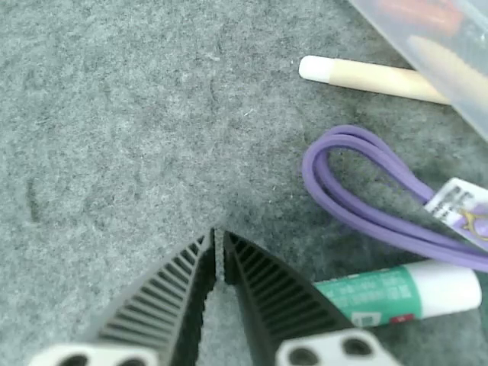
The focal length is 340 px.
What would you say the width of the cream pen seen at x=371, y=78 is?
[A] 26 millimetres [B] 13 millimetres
[B] 13 millimetres
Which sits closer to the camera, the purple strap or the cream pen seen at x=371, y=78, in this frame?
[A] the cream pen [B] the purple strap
[B] the purple strap
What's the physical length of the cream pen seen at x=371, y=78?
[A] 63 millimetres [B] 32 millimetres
[A] 63 millimetres
